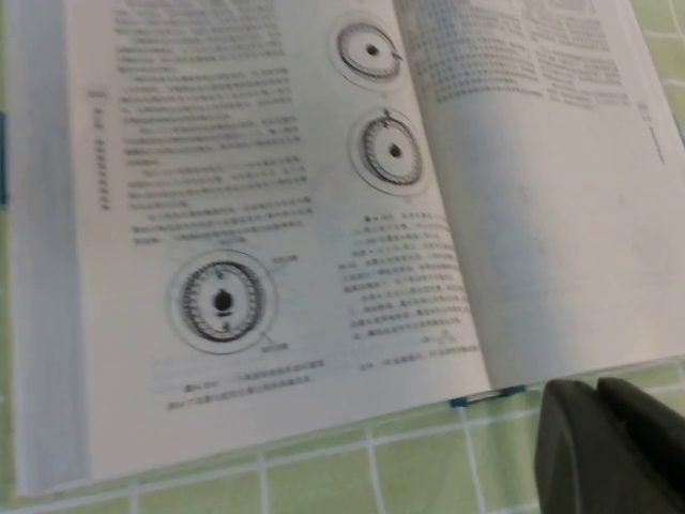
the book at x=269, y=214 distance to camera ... 0.295 metres
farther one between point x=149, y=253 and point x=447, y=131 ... point x=447, y=131
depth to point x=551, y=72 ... 0.407 metres
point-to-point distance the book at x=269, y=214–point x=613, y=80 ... 0.278 metres
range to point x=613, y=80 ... 0.438 metres
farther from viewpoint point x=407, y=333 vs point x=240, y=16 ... point x=240, y=16
